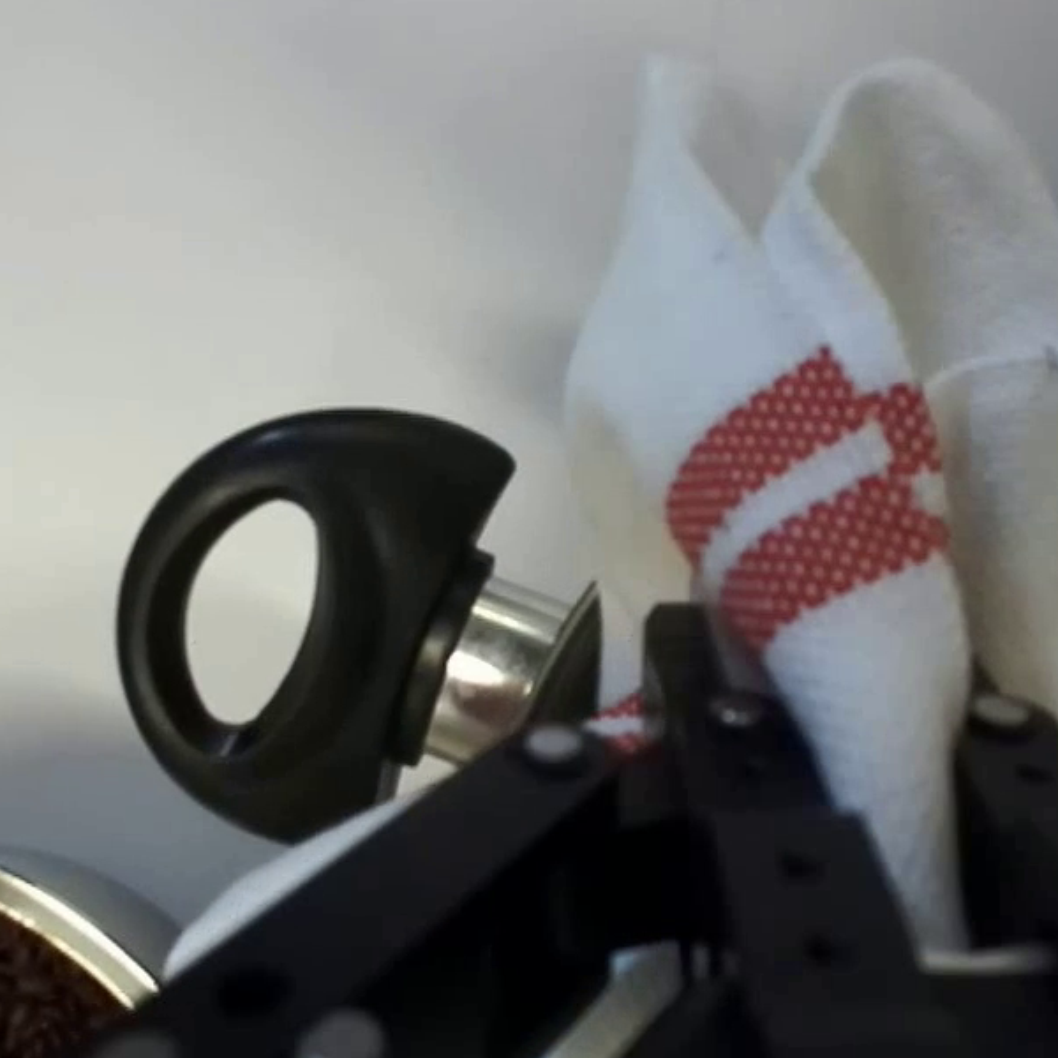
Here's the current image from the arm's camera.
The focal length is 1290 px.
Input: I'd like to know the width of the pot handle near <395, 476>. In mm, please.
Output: Roughly 57 millimeters.
